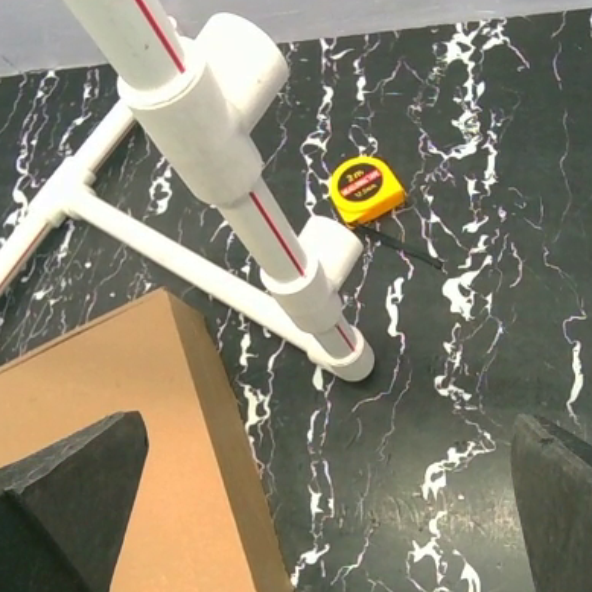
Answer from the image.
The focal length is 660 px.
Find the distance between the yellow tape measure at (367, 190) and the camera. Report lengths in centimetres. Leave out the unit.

56.7

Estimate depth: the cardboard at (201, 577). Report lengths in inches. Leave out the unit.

17.2

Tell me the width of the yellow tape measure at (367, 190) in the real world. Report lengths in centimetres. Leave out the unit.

5.5

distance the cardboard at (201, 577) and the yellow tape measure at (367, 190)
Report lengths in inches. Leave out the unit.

13.2

